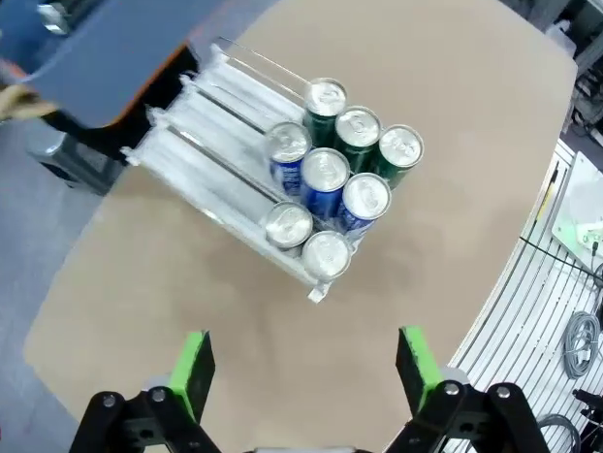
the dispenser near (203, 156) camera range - 20.5 in.
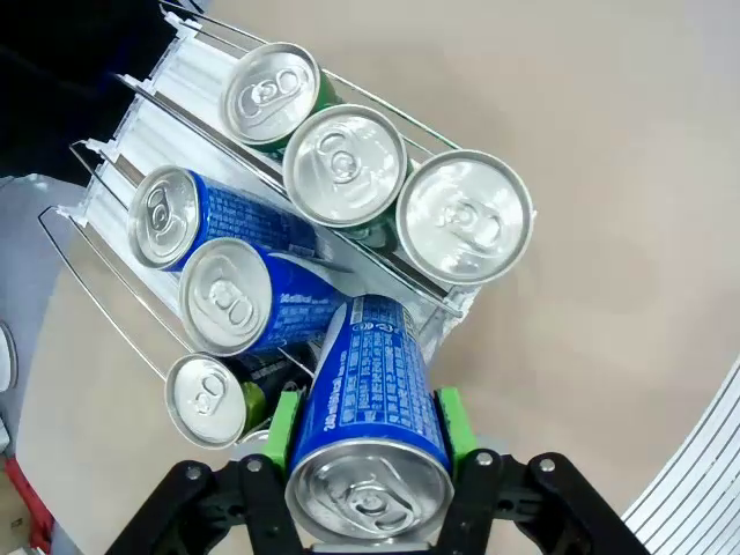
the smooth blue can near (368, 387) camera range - 4.8 in.
